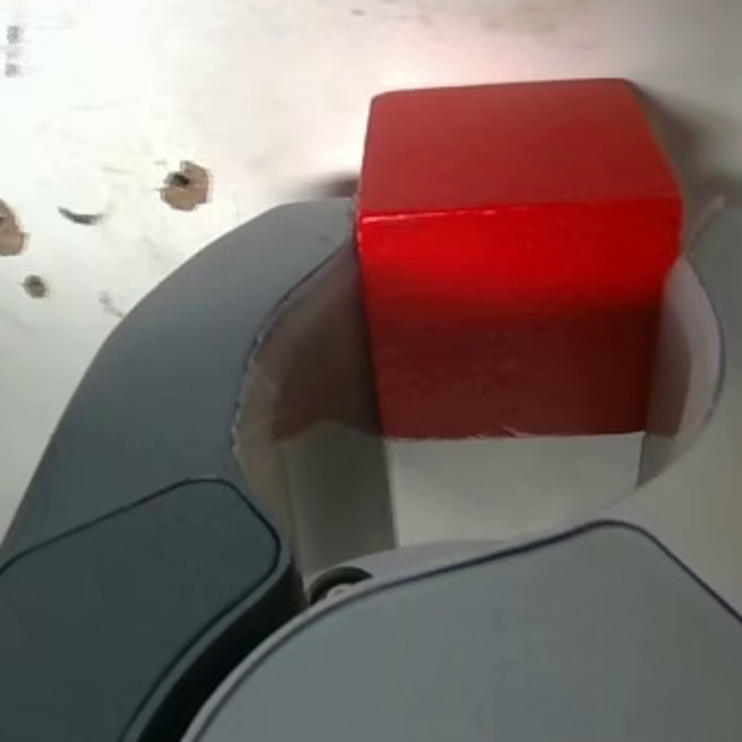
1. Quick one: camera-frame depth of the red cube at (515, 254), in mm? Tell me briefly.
Approximately 102 millimeters.
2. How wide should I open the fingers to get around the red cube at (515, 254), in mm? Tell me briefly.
38 millimeters or so.
